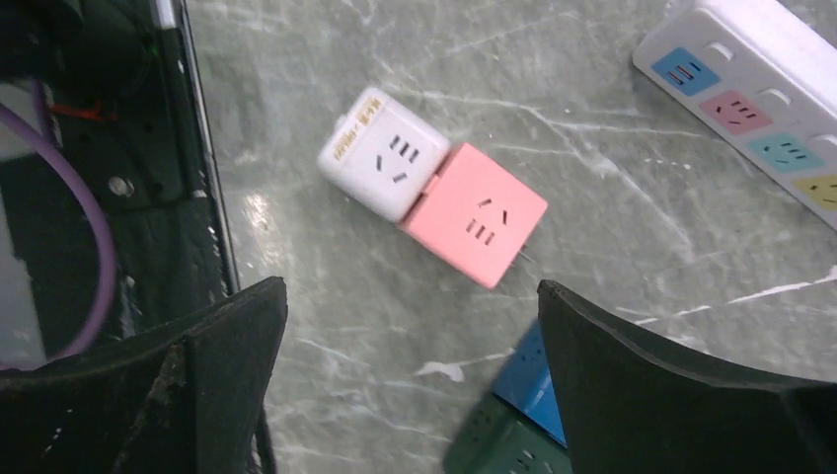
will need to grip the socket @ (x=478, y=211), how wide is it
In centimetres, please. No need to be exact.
about 6 centimeters
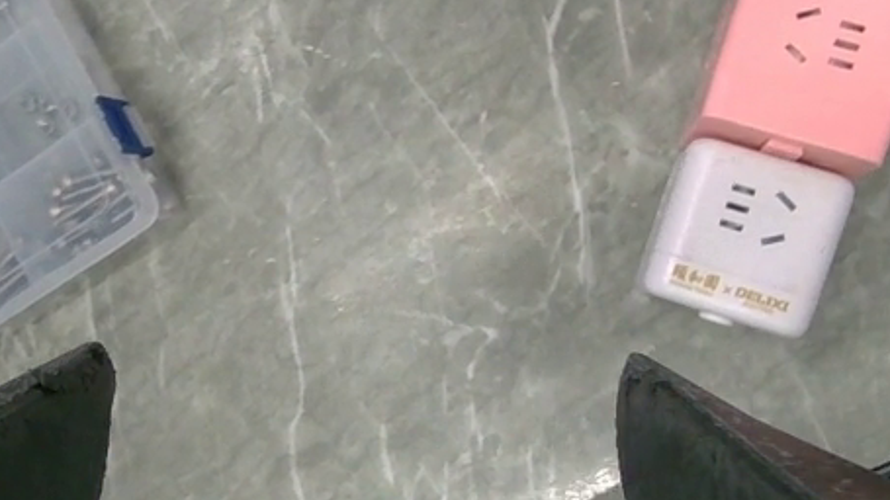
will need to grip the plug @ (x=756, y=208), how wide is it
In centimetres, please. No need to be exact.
about 6 centimeters
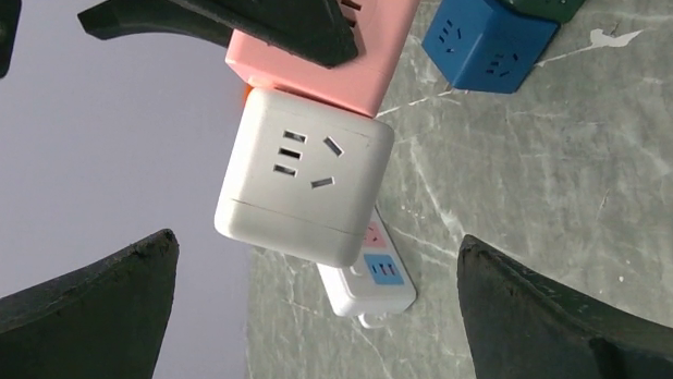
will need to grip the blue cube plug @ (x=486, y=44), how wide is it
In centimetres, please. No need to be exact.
about 8 centimeters
